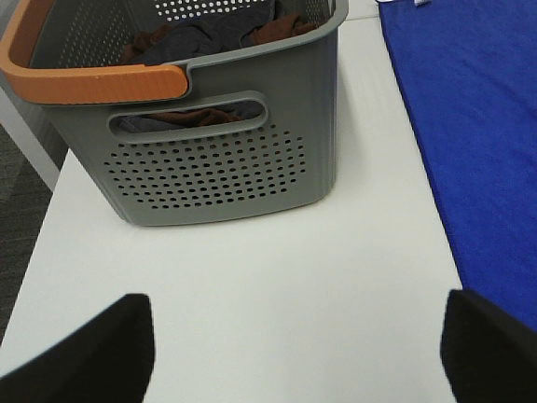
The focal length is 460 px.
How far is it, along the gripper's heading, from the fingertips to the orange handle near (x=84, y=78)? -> Something like 22.0 centimetres.
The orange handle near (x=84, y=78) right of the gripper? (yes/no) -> No
